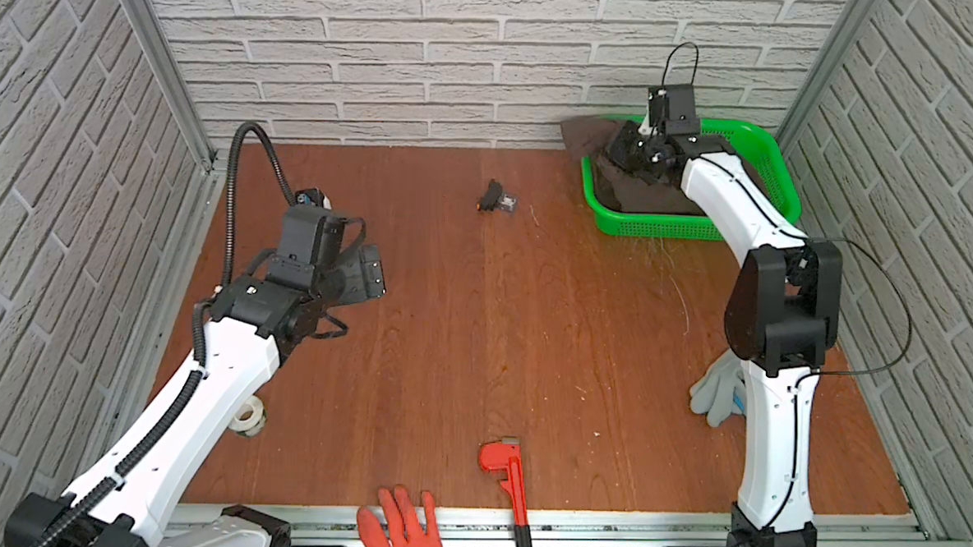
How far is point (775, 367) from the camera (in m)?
0.62
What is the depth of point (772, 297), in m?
0.60
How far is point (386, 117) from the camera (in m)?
1.22
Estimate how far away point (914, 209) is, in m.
0.90
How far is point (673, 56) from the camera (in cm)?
84.0
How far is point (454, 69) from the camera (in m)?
1.13
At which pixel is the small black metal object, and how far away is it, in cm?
(494, 199), 114.7 cm
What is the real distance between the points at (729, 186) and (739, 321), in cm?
16.3
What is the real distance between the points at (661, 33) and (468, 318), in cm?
61.6
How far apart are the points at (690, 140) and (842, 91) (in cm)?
50.6
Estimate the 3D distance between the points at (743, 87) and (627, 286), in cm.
46.8
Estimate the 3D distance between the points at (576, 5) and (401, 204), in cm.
48.5
